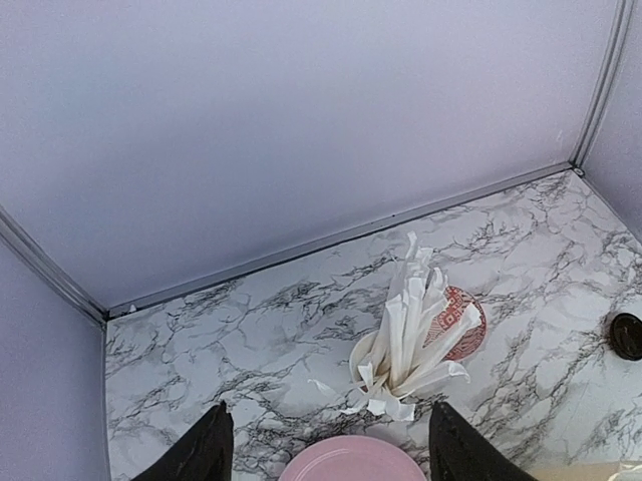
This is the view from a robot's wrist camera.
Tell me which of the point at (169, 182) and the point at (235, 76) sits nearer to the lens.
The point at (235, 76).
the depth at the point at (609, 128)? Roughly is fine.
57 cm.
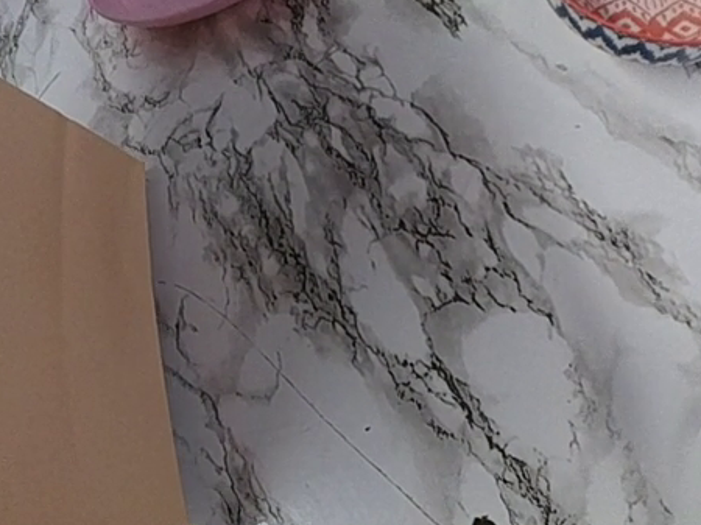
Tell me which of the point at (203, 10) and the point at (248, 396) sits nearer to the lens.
The point at (248, 396).
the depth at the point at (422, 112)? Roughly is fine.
25 cm.
